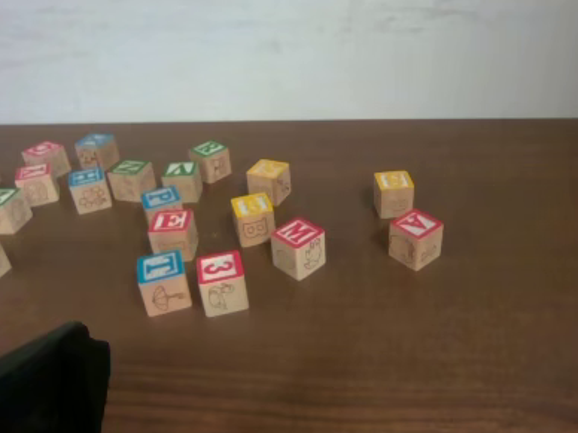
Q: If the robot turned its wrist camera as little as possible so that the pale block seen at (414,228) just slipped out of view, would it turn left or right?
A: left
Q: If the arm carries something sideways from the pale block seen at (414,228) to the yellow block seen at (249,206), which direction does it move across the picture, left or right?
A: left
